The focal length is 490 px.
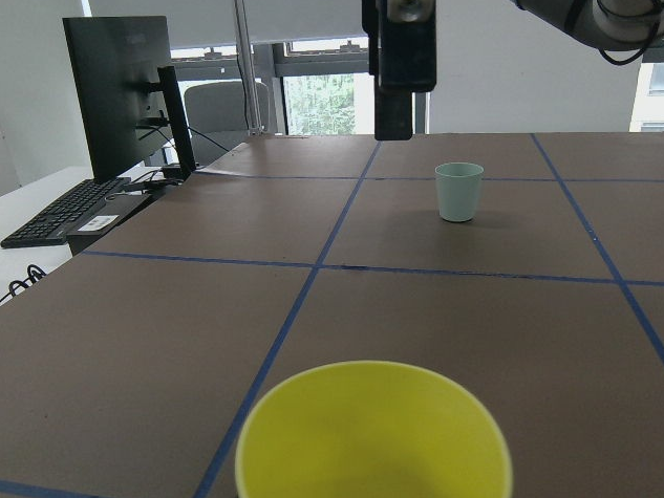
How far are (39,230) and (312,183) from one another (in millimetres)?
641

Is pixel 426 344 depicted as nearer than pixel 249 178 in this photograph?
Yes

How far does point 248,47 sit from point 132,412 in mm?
1139

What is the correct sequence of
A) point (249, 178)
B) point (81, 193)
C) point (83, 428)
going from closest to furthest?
point (83, 428), point (249, 178), point (81, 193)

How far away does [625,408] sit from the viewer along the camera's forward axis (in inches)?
16.96

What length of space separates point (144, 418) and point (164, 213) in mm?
534

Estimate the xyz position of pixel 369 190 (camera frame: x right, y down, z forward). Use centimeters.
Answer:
(7.5, -11.7, 97.2)

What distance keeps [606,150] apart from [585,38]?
0.742 m

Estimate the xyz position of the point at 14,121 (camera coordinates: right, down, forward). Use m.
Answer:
(-1.365, -0.550, 2.088)

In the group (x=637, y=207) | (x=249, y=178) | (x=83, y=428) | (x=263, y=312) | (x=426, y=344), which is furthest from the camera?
(x=249, y=178)

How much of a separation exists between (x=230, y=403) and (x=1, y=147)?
7.035 feet

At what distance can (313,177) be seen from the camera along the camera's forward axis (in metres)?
1.057

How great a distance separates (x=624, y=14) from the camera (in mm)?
432

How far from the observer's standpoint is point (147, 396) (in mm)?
480

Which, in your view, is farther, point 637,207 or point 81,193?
point 81,193

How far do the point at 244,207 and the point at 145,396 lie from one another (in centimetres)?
50.1

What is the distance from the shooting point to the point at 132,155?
112.0 cm

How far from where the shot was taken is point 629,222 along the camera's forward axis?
77.3cm

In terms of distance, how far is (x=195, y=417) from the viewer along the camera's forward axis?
450 mm

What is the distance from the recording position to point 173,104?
1179 millimetres

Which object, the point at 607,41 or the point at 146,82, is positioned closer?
the point at 607,41

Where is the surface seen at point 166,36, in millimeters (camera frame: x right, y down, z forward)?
(-448, -576, 1319)

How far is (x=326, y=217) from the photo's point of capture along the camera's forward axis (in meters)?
0.859
